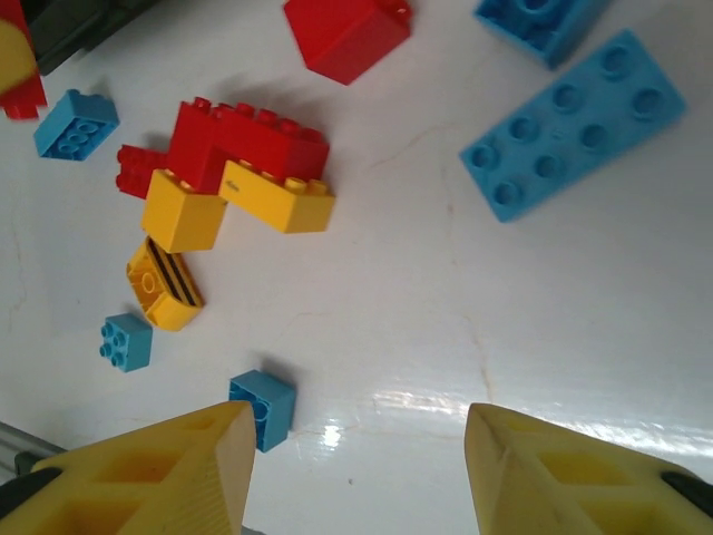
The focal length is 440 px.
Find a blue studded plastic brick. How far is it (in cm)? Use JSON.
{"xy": [615, 99], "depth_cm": 13.4}
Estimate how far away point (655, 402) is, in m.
0.154
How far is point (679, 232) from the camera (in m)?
0.145
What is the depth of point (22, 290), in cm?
44.7
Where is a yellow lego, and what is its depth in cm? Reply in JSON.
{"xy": [293, 206], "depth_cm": 19.7}
